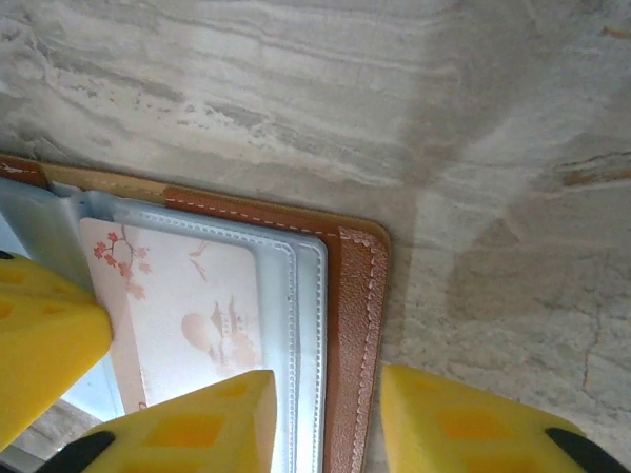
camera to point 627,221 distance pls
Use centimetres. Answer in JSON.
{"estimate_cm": 6.7}
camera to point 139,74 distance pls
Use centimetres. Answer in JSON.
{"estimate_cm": 9.4}
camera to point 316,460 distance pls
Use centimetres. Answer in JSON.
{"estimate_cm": 12.2}
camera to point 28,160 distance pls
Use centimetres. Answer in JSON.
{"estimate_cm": 12.2}
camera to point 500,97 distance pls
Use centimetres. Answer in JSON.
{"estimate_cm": 6.6}
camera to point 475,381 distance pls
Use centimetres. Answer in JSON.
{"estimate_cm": 9.4}
